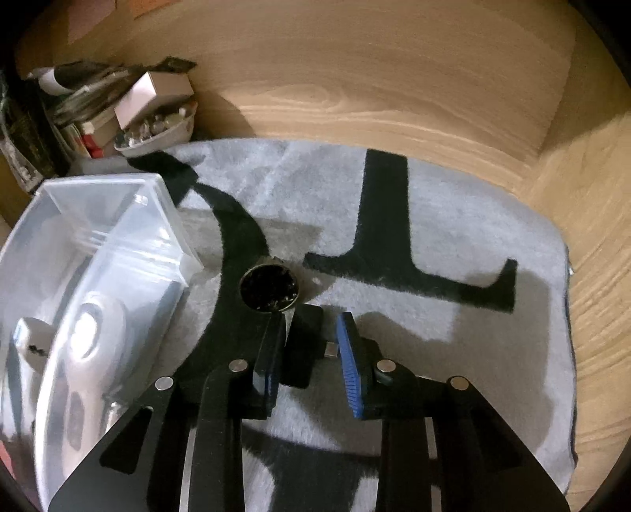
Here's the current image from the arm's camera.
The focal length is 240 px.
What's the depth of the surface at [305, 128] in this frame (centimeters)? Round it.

Estimated at 26 cm.

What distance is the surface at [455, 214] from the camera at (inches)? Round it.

7 in.

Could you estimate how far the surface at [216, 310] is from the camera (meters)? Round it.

The depth is 0.14 m.

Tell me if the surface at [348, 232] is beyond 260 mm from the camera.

no

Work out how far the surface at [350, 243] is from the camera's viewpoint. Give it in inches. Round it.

Its depth is about 7 in.

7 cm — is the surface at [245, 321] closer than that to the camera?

no

